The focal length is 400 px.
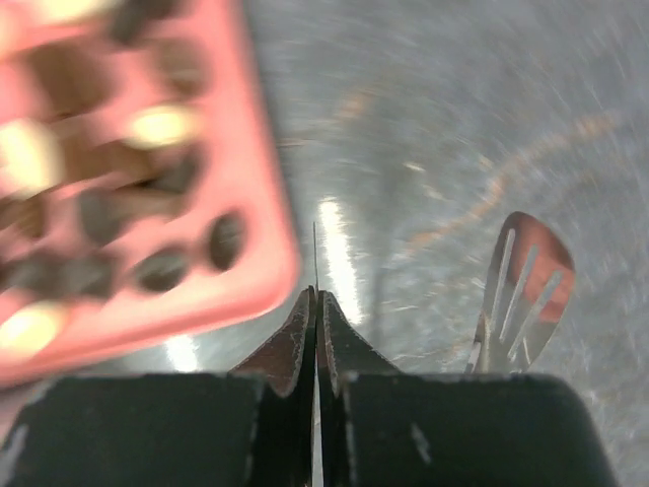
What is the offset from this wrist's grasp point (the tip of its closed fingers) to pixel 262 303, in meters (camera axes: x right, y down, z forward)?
(-0.038, 0.019, 0.115)

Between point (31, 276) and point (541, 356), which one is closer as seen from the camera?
point (31, 276)

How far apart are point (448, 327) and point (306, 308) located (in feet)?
0.65

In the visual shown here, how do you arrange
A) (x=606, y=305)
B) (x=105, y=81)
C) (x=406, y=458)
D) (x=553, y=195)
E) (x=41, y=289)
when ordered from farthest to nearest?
1. (x=606, y=305)
2. (x=553, y=195)
3. (x=41, y=289)
4. (x=105, y=81)
5. (x=406, y=458)

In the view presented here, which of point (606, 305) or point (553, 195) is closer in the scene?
point (553, 195)

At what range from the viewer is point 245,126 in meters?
0.24

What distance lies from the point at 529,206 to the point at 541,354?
0.12 metres

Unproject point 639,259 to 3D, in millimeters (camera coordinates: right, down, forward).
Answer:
(237, 11, 293)

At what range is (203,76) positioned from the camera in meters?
0.23

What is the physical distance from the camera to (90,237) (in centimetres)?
23.9

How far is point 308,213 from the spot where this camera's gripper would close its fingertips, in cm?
12.1

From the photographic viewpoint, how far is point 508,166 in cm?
26.9

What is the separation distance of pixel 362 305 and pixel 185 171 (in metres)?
0.15

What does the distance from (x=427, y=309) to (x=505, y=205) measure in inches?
3.59

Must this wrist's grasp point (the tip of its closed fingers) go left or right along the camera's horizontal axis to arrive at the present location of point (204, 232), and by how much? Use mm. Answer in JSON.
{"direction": "left", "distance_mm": 74}

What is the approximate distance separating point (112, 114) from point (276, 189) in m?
0.11

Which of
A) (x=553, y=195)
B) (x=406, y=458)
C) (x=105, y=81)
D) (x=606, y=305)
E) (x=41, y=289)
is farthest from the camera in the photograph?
(x=606, y=305)

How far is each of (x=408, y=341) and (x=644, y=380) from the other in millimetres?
202

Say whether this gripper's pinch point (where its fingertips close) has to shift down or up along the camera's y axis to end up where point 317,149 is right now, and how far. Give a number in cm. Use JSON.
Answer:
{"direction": "up", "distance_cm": 8.2}

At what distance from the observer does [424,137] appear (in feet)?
0.85

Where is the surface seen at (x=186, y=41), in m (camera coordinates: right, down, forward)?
(-0.079, -0.117, 0.226)

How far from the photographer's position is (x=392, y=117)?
0.837ft

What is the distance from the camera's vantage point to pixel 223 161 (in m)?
0.25

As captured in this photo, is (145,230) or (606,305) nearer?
(145,230)

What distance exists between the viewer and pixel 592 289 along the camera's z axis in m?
0.29

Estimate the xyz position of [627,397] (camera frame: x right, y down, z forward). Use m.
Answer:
(0.246, 0.124, 0.317)

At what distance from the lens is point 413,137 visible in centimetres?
25.9
